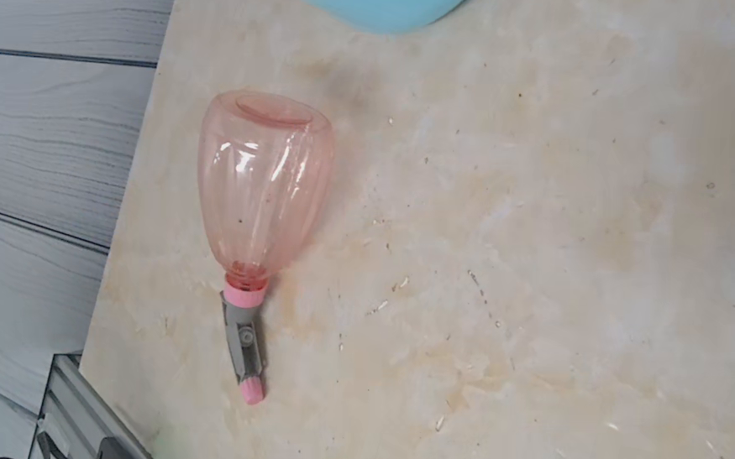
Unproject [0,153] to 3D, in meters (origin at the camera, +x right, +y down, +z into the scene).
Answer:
(-0.389, -0.076, 0.625)

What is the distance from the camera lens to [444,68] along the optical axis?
33.5 centimetres

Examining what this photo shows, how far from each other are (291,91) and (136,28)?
0.33 meters

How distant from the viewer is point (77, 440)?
0.60 metres

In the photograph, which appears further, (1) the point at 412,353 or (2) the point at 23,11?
(2) the point at 23,11

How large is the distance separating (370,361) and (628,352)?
15.3cm

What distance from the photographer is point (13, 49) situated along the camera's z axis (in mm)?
614

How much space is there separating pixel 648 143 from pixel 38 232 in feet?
2.12

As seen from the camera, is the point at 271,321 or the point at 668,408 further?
the point at 271,321

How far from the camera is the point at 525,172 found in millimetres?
283

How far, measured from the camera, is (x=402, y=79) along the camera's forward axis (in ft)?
1.18

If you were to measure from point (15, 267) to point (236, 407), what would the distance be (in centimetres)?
37.9

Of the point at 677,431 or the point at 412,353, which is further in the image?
the point at 412,353

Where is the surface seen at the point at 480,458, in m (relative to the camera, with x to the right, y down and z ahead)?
(0.056, 0.104, 0.277)

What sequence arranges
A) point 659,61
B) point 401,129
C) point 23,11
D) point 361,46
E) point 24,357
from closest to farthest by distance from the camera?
point 659,61, point 401,129, point 361,46, point 23,11, point 24,357

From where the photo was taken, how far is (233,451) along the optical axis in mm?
424

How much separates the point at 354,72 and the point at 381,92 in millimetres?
35

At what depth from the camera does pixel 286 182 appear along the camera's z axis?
34.6 centimetres

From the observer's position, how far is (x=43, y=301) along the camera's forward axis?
67.3 centimetres

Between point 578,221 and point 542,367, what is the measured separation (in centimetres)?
6.5

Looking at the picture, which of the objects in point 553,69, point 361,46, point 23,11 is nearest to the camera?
point 553,69

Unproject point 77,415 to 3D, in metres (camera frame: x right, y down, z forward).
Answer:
(-0.303, 0.183, 0.619)

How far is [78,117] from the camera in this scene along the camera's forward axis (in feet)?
2.15
